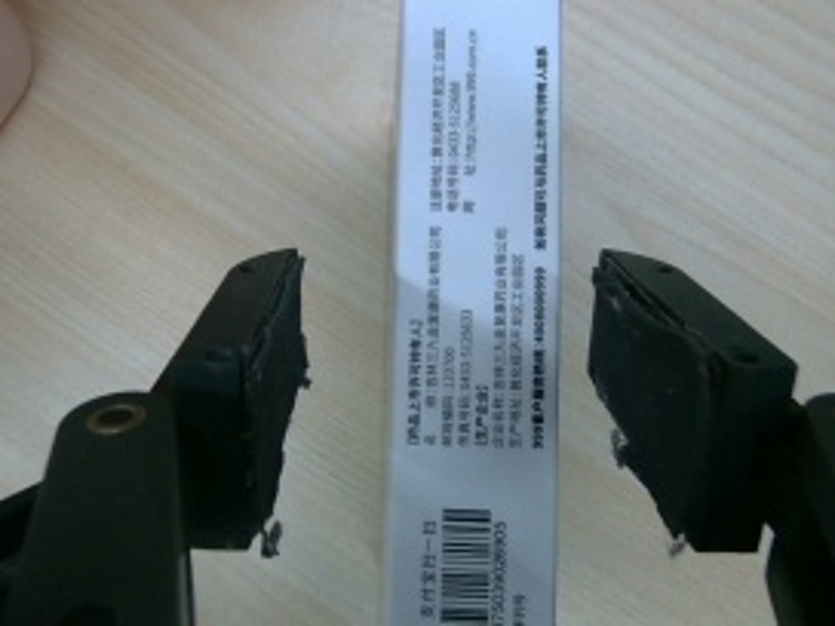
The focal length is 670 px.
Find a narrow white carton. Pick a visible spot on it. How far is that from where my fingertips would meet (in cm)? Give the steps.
Where the fingertips would meet: at (441, 308), depth ≈ 11.2 cm
Narrow white carton: at (474, 329), depth ≈ 11.2 cm
Ahead = object depth − fingertip depth = 11.2 − 11.2 = 0.0 cm
Right of the fingertips ≈ 0.6 cm
Down from the fingertips ≈ 0.4 cm
Straight-line distance = √(ahead² + right² + down²) = √(0.0² + 0.6² + 0.4²) = 0.7 cm
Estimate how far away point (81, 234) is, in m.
0.21
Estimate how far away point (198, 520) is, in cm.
7.7
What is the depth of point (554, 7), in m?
0.12
